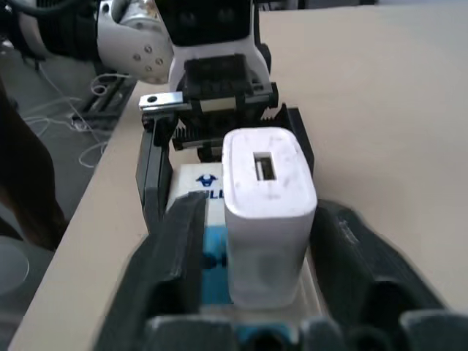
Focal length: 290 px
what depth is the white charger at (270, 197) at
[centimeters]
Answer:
The camera is 7.7 centimeters from the white charger at (270, 197).
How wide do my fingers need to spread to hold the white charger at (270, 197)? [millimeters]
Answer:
Probably around 23 millimeters.
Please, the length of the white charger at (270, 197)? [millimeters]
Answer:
63 millimeters, roughly.
